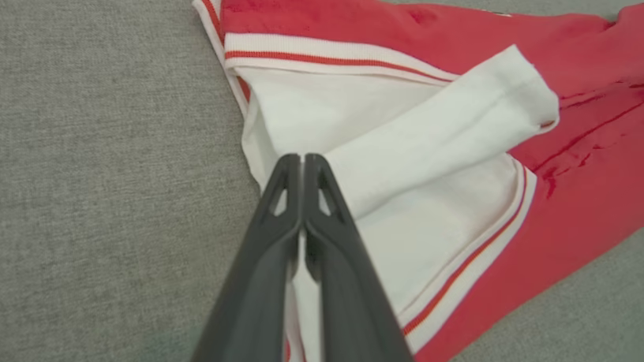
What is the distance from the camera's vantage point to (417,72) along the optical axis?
0.650 ft

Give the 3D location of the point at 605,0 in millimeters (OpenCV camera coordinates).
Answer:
(283, -180, 383)

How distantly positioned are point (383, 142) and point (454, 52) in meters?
0.101

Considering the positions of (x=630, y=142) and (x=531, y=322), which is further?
(x=630, y=142)

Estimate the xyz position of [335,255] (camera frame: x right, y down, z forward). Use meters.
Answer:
(0.003, 0.014, 0.076)

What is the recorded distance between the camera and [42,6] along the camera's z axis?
0.151m

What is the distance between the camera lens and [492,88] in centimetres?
16.3

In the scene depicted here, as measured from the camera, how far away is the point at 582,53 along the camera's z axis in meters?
0.281

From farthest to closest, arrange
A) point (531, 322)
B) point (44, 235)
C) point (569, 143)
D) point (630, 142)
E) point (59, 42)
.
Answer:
point (630, 142) > point (569, 143) > point (531, 322) > point (59, 42) > point (44, 235)

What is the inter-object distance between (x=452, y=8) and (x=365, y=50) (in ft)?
0.293

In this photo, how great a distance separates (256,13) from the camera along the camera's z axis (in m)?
0.169

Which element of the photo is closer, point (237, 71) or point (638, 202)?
point (237, 71)

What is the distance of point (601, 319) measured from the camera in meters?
0.229

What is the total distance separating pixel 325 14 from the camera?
182 mm

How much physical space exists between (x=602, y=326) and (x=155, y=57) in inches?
10.76

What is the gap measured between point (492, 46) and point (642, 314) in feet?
0.609

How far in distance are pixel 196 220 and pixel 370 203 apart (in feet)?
0.224

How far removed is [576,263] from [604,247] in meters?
0.031

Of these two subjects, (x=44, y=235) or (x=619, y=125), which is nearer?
(x=44, y=235)

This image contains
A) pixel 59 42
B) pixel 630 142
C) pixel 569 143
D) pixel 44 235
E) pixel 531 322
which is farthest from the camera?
pixel 630 142

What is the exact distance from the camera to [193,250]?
0.146 meters

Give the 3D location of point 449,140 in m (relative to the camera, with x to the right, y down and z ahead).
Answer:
(0.052, -0.017, 0.161)

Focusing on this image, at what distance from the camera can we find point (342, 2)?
0.612 feet
